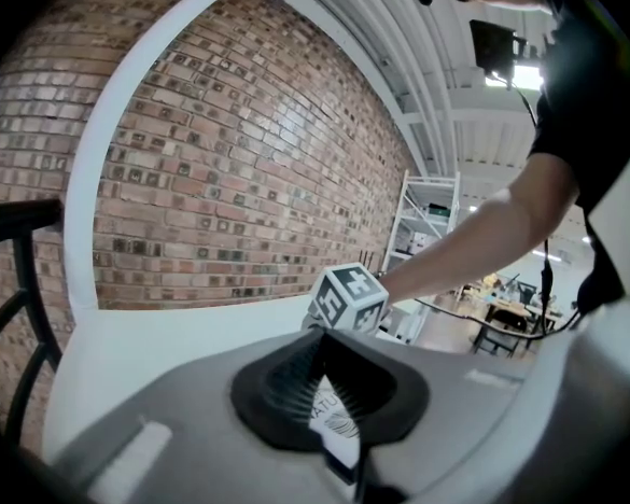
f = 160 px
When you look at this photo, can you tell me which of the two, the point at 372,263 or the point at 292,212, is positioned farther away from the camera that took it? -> the point at 372,263
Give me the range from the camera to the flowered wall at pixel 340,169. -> no flowered wall visible
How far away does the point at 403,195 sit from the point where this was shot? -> 1701 millimetres
